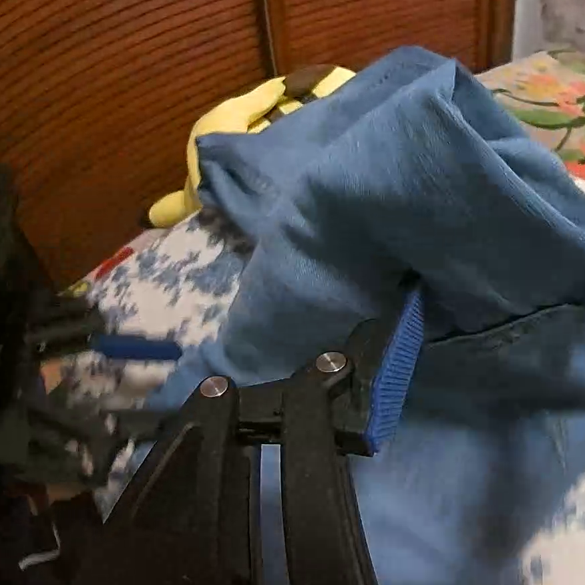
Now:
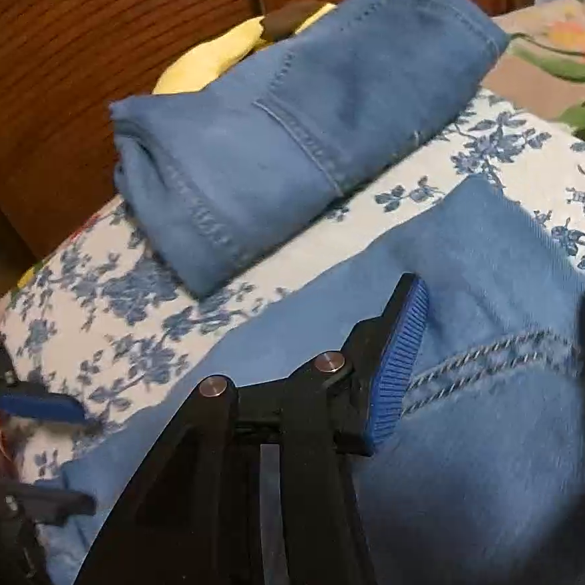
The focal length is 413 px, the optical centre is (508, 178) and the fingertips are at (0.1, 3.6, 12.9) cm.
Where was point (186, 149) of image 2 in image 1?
[272, 169]
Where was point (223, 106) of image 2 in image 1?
[288, 142]
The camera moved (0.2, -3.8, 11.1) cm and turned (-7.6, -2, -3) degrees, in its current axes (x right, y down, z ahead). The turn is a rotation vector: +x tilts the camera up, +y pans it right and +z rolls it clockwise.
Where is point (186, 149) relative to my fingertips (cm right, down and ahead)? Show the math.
In image 1: (272, 169)
Lens distortion: too large to triangulate
Estimated depth ≈ 17.4 cm
Right of the camera ≈ -17.5 cm
Down from the camera ≈ -1.5 cm
Offset = (right, down, depth) - fingertips = (-17.5, -1.5, 17.4) - (0.1, 3.6, 12.9) = (-17.6, -5.1, 4.5) cm
Between the fingers? no
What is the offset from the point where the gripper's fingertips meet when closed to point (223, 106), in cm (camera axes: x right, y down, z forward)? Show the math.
In image 1: (288, 142)
Lens distortion: too large to triangulate
Estimated depth ≈ 21.2 cm
Right of the camera ≈ -17.9 cm
Down from the camera ≈ -4.5 cm
Offset = (right, down, depth) - fingertips = (-17.9, -4.5, 21.2) - (0.1, 3.6, 12.9) = (-18.0, -8.1, 8.3) cm
Between the fingers? no
